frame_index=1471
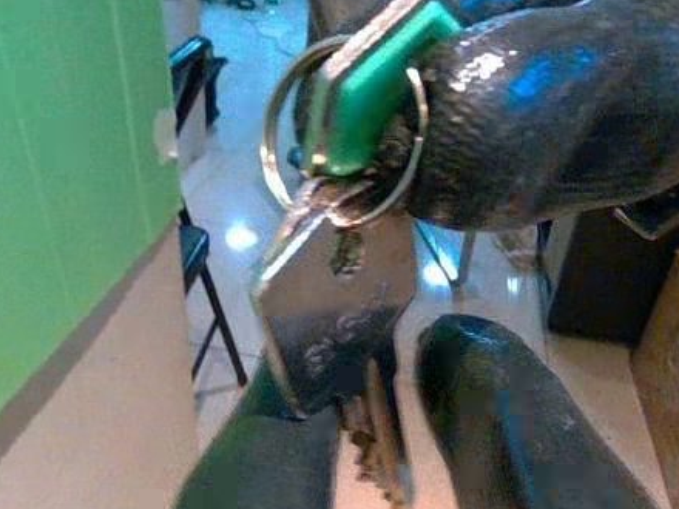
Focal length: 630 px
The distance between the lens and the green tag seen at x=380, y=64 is 7 centimetres.
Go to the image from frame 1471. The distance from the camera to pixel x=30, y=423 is 43 centimetres.
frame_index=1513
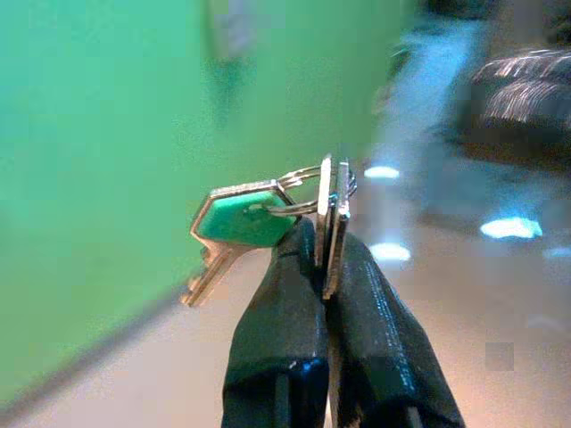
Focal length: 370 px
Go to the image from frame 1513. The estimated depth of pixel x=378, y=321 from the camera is 6 centimetres.
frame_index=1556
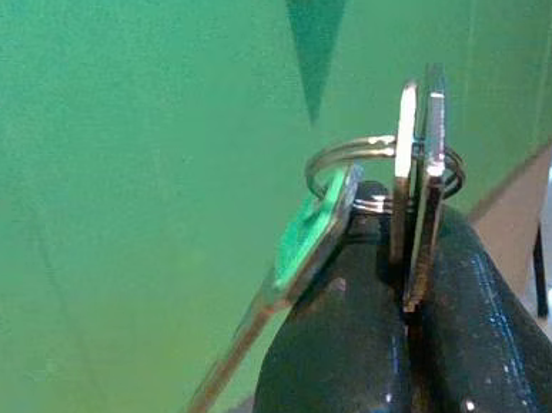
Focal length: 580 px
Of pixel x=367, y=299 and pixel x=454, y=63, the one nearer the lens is pixel x=367, y=299.
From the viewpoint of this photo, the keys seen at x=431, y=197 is 7 centimetres away.
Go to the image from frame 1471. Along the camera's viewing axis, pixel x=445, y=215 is 7 centimetres out.
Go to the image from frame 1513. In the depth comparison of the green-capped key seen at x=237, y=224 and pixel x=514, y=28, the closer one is the green-capped key seen at x=237, y=224.
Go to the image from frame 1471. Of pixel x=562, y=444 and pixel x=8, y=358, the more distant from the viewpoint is pixel x=8, y=358.
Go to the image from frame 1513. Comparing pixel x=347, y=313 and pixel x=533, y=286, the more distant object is pixel x=533, y=286.
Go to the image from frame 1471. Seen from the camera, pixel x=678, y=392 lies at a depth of 109 centimetres.
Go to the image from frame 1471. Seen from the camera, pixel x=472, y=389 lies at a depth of 8 centimetres.
